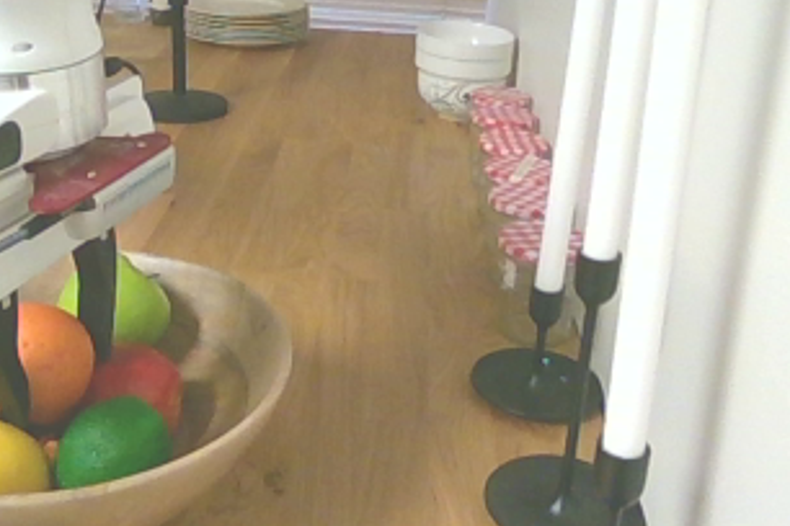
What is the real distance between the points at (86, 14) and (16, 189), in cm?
10.1
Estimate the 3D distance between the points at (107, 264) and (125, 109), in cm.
10.1
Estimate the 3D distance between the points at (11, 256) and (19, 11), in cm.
13.5
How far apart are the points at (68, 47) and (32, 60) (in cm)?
2.0
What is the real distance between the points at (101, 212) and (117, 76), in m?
0.083
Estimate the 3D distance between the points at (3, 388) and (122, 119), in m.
0.168
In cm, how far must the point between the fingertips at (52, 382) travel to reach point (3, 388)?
5.5
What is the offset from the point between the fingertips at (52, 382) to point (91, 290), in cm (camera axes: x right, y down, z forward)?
2.3, -5.7, 0.6
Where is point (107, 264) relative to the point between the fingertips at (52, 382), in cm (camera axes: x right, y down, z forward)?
3.2, -7.3, 0.7
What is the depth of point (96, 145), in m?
0.583
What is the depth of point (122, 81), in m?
0.617
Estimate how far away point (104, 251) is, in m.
0.622
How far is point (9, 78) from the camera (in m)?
0.498
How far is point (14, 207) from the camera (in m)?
0.535
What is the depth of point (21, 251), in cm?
54.3
